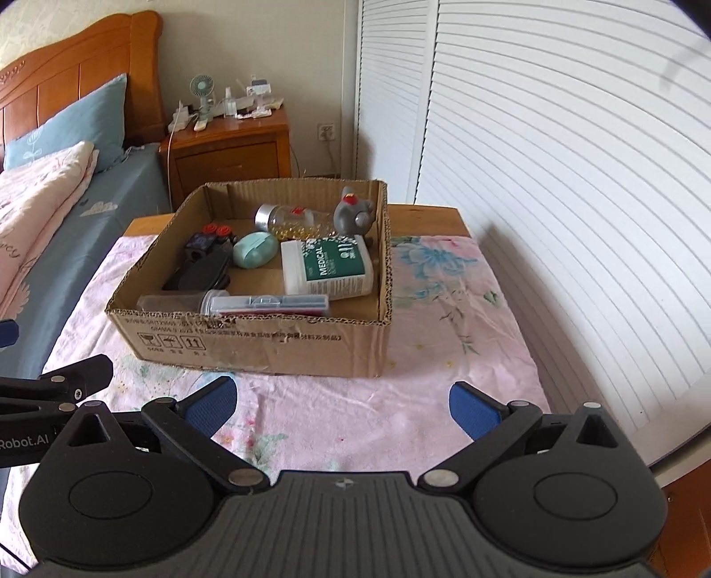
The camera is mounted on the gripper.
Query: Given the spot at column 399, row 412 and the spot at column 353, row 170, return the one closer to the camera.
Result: The spot at column 399, row 412.
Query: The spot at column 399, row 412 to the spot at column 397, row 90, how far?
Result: 97.1 cm.
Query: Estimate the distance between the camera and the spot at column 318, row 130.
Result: 142.9 cm.
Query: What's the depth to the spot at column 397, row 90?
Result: 86.9 cm.
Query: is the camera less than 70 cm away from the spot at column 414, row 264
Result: Yes.
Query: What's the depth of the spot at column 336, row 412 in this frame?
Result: 27.2 cm.
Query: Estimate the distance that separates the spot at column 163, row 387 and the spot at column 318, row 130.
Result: 146.6 cm.
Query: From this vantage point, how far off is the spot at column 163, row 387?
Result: 28.1 cm.
